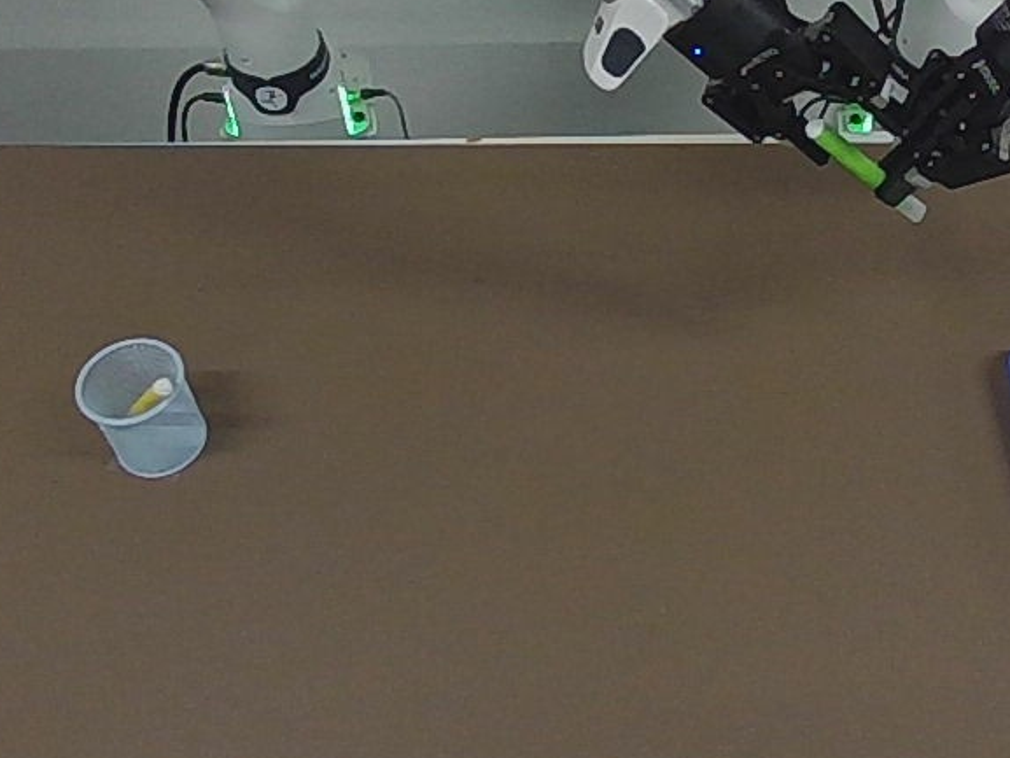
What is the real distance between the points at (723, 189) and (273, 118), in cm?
56.3
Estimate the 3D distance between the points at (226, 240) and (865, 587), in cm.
74.0
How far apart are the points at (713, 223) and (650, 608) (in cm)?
44.7
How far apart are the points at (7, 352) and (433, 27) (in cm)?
102.3
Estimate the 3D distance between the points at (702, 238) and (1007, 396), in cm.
35.2
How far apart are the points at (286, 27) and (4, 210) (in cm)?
36.5
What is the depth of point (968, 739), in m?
0.859
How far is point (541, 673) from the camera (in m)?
0.885
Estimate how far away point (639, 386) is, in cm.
104.9
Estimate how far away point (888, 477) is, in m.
0.993
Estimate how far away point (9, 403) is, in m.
1.021
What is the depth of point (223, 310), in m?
1.096
